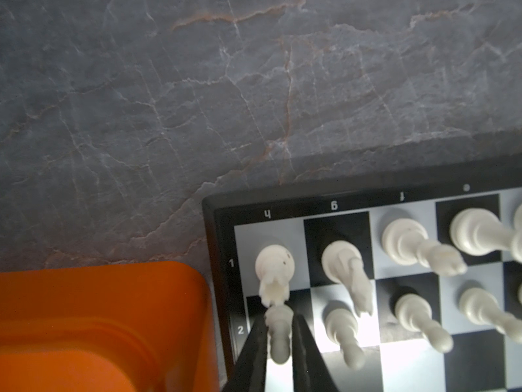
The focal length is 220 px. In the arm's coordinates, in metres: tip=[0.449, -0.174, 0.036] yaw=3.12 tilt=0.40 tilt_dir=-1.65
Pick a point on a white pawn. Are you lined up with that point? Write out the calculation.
White pawn: at (279, 344)
Where the gripper would land: (279, 326)
Gap right in the image: about 0.000 m
Gap up in the image: about -0.001 m
Image right, in the arm's axes = (cos(yaw), sin(yaw)) = (cos(3.12), sin(3.12)) = (-1.000, 0.022)
Image up, in the arm's axes = (-sin(yaw), cos(yaw)) = (-0.022, -1.000)
Move = gap right * image right + gap up * image up = 0.000 * (-1.000, 0.022) + (-0.001) * (-0.022, -1.000) = (0.000, 0.001) m
Goal = tip + move = (0.449, -0.174) + (0.000, 0.001) = (0.449, -0.173) m
Distance to move = sqrt(0.000^2 + 0.001^2) = 0.001 m
Lined up (within 0.02 m)? 0.001 < 0.02, so yes
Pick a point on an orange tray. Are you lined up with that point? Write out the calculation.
Orange tray: at (88, 322)
Where the gripper would land: (279, 326)
Gap right in the image: about -0.061 m
Gap up in the image: about 0.017 m
Image right, in the arm's axes = (cos(yaw), sin(yaw)) = (cos(3.12), sin(3.12)) = (-1.000, 0.022)
Image up, in the arm's axes = (-sin(yaw), cos(yaw)) = (-0.022, -1.000)
Move = gap right * image right + gap up * image up = -0.061 * (-1.000, 0.022) + 0.017 * (-0.022, -1.000) = (0.061, -0.018) m
Goal = tip + move = (0.449, -0.174) + (0.061, -0.018) = (0.510, -0.192) m
Distance to move = sqrt(0.061^2 + (-0.018)^2) = 0.064 m
Lined up (within 0.02 m)? 0.064 >= 0.02, so no
